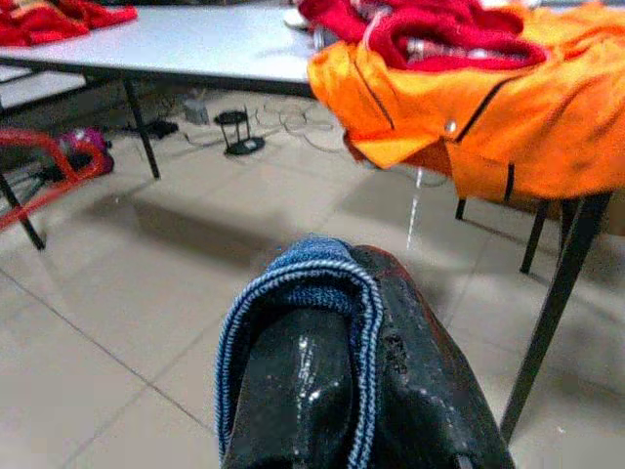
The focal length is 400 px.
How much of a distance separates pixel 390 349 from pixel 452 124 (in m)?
0.417

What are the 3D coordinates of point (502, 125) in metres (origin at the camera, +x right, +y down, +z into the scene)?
(0.196, -0.107, 0.406)

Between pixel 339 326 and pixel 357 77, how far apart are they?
1.472ft

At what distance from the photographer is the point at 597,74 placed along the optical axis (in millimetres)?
376

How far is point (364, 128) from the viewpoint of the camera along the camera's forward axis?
47.2 centimetres

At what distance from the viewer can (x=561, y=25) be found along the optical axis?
1.852ft

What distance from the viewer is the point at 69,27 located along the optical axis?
0.942 m

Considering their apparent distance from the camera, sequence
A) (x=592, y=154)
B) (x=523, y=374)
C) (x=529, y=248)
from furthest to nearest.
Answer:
(x=529, y=248) > (x=523, y=374) > (x=592, y=154)

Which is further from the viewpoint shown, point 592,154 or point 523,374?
point 523,374

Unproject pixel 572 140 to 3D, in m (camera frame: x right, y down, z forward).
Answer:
(0.253, -0.086, 0.383)

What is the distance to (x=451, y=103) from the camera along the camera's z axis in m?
0.424

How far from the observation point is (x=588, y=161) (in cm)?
38.0

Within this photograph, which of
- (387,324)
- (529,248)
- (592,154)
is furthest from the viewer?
(529,248)

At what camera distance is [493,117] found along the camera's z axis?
1.336 ft

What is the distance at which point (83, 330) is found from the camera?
3.624 feet

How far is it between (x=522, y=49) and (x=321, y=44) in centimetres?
29.2

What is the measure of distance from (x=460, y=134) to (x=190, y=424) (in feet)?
2.681

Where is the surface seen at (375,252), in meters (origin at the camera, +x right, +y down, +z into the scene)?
(0.014, 0.005, 0.084)

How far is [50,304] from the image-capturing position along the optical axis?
1196mm

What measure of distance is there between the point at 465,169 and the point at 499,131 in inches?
2.05

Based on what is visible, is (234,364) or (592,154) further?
(592,154)

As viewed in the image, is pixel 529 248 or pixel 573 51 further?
pixel 529 248
